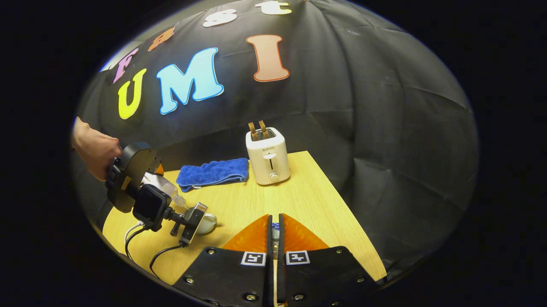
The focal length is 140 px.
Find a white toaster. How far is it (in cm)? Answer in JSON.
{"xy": [266, 149], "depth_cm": 39.4}
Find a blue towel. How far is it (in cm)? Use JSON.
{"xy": [223, 172], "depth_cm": 50.9}
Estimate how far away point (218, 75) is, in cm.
45.2
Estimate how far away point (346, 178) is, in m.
0.596
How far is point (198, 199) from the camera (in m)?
0.417
